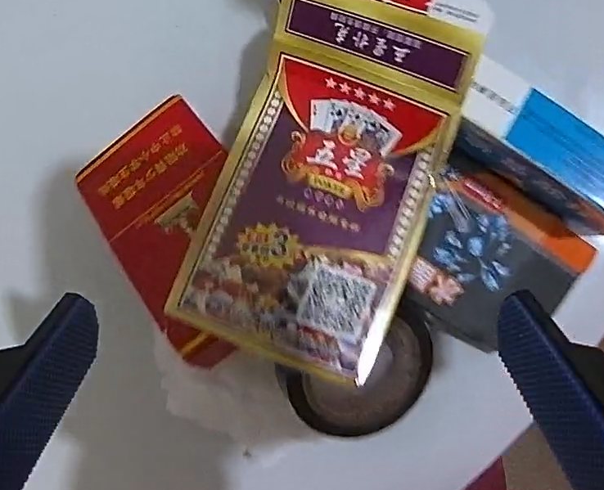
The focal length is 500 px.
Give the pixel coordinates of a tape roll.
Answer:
[359,392]

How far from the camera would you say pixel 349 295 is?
0.134 m

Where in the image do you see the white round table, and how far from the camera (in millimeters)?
(15, 15), 222 millimeters

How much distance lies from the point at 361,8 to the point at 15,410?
12.2cm

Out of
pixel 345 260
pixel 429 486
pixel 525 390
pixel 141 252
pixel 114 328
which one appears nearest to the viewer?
pixel 525 390

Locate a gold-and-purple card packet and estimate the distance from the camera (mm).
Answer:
(326, 179), 138 mm

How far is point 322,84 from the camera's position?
0.137 meters

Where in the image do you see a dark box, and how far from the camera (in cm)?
(498, 269), 15.7 cm

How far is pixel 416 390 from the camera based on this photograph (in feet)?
0.566

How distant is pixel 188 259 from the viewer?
0.138 metres

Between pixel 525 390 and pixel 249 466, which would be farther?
pixel 249 466

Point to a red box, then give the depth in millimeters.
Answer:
(146,212), 171 millimeters

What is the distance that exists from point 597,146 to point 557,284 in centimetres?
5.7

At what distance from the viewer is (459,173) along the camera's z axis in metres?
0.155

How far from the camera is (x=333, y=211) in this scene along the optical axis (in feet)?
0.449

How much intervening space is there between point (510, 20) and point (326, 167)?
106 mm

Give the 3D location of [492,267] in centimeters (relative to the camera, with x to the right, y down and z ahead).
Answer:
(6.2, 0.9, 15.7)

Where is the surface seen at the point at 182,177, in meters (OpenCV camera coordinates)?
(-0.042, -0.023, 0.172)

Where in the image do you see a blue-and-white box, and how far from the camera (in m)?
(564, 155), 0.117 m

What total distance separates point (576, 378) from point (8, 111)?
266 mm

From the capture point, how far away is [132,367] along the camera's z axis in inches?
8.55

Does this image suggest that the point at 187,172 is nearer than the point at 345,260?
No

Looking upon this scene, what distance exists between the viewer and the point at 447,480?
0.195 metres
